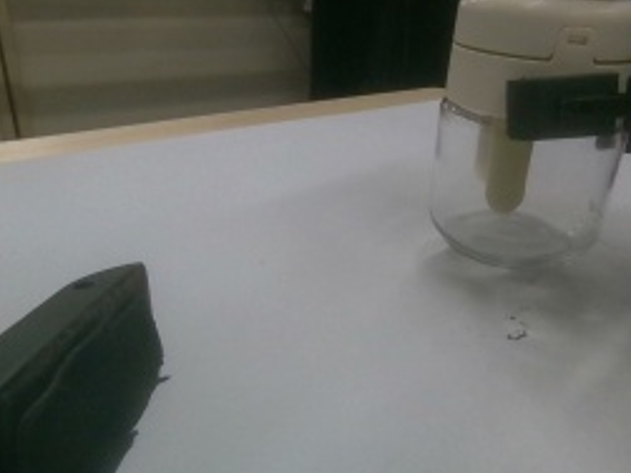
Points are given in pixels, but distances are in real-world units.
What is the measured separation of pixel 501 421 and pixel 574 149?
11.5cm

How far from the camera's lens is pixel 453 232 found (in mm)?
260

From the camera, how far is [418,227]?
33.5cm

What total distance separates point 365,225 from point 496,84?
0.426ft

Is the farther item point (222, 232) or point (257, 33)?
point (257, 33)

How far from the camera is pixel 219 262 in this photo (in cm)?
28.4

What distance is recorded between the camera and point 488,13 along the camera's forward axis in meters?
0.22

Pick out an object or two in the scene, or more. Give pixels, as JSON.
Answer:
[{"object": "glass jar", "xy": [526, 187]}]

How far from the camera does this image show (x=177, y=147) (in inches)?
16.31

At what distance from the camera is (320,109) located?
0.61 m

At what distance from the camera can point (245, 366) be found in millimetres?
220

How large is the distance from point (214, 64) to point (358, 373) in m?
1.56

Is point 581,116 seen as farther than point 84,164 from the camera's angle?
No

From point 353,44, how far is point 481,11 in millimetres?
1403

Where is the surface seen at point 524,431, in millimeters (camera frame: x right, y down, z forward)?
(79, 73, 198)

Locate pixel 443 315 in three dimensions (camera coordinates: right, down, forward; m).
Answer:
(0.062, 0.038, 0.258)

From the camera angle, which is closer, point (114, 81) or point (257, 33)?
point (114, 81)

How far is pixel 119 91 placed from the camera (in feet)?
4.93
